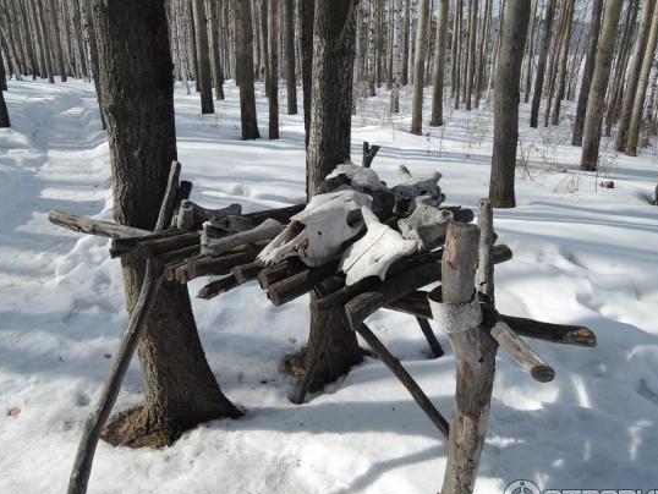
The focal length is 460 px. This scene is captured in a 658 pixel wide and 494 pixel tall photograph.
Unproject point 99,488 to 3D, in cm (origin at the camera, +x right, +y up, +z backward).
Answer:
(-123, -129, -241)

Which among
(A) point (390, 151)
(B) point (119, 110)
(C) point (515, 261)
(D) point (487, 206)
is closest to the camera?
(D) point (487, 206)

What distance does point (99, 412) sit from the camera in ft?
7.31

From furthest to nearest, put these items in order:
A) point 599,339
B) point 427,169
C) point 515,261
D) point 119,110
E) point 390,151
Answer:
point 390,151
point 427,169
point 515,261
point 599,339
point 119,110

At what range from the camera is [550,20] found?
15046mm

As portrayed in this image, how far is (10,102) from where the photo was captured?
1516 centimetres

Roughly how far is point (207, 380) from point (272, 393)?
0.51m

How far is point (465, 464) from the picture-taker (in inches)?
71.9

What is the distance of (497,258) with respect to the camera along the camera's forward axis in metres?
2.14

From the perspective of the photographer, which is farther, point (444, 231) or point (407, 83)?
point (407, 83)

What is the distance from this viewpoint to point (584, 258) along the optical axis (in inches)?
177

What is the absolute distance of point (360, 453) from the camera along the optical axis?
2.54m

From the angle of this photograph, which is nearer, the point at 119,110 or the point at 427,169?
the point at 119,110

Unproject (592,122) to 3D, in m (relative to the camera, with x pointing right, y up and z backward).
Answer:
(4.69, 2.21, -8.33)

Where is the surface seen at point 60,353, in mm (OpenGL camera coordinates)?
(-2109, -841, -3550)

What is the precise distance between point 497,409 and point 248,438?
5.03 feet

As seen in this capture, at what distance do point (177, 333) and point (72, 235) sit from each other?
3.82 meters

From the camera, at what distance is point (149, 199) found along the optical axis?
2.60 m

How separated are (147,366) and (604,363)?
3.07m

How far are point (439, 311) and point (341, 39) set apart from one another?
6.45ft

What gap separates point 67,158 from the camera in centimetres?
935

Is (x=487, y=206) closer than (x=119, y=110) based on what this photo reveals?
Yes

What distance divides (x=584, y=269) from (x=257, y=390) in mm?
3179
